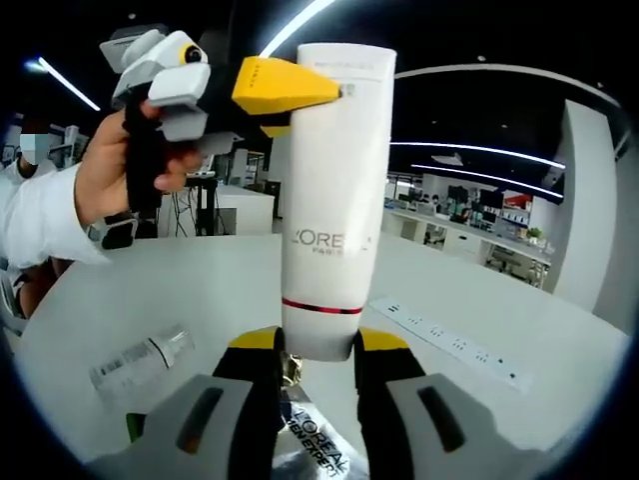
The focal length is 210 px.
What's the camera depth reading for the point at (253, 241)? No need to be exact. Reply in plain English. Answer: Its depth is about 58 cm.
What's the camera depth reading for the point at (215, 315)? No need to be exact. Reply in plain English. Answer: Its depth is about 24 cm.
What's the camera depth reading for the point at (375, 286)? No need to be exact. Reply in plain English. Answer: Its depth is about 40 cm.
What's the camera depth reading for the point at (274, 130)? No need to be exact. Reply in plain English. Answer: Its depth is about 11 cm.
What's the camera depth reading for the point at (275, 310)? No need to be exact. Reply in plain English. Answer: Its depth is about 28 cm.
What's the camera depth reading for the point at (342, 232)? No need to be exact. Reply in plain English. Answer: Its depth is about 9 cm.
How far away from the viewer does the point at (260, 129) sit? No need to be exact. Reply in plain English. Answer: 11 cm, roughly.
